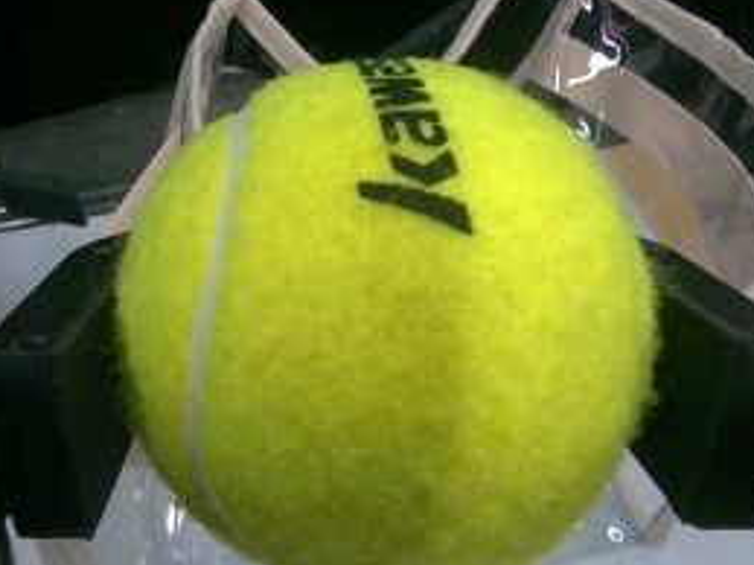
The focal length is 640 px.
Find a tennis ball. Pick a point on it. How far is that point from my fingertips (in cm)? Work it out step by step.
Where the fingertips would meet: pixel (369, 321), depth ~ 11.2 cm
Tennis ball: pixel (385, 286), depth ~ 6.2 cm
Ahead = object depth - fingertip depth = 6.2 - 11.2 = -5.0 cm
Right of the fingertips ~ -0.2 cm
Down from the fingertips ~ -0.6 cm
Straight-line distance = sqrt(ahead**2 + right**2 + down**2) = sqrt((-5.0)**2 + (-0.2)**2 + (-0.6)**2) = 5.0 cm
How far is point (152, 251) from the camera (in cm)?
7.4
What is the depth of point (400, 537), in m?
0.067
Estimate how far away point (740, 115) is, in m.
0.240
